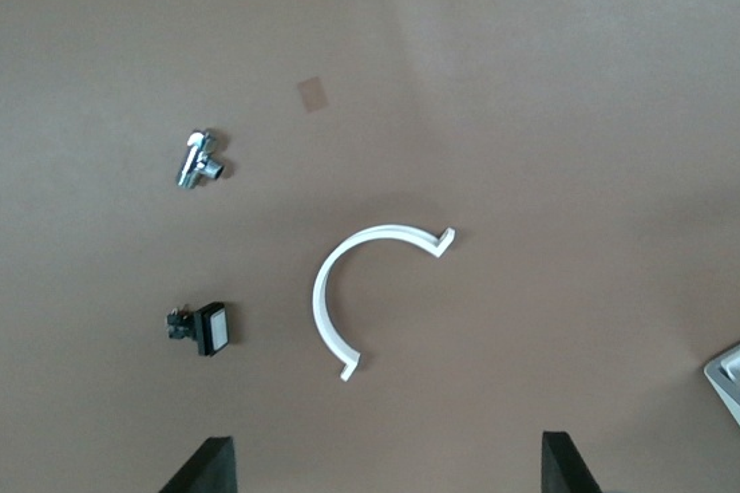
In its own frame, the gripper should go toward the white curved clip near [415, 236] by 0.001 m right and 0.043 m up.
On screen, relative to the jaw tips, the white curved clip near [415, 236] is higher.
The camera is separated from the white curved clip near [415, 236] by 0.514 m.
